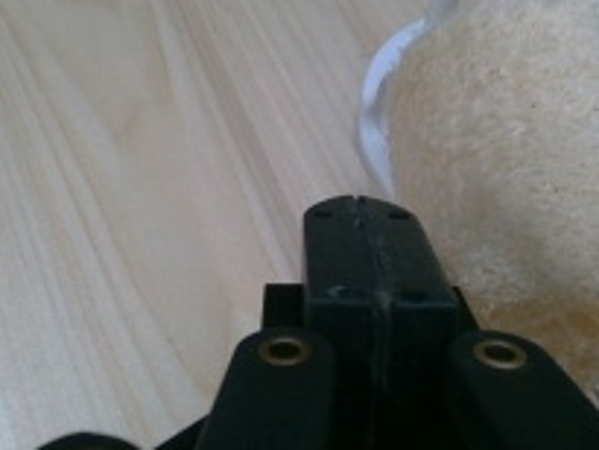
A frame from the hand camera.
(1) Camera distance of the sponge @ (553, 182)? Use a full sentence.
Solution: The camera depth at the sponge @ (553, 182) is 116 millimeters.
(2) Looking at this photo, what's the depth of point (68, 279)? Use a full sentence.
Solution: The distance between the lens and point (68, 279) is 171 millimeters.
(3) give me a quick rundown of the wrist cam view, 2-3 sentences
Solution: A black gripper with its fingers together reaches up from the bottom of the frame over a light wood-look surface. On the right is a tan, rough, fibrous item with a white edge, partly cut off by the frame. The image is a bit blurry.
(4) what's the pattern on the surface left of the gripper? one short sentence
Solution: It has a pale wood grain with long streaks.
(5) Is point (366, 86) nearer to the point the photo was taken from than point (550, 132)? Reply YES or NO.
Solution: NO
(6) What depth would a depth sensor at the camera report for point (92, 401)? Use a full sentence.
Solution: From the lens, point (92, 401) is about 159 millimeters away.
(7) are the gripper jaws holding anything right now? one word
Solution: No
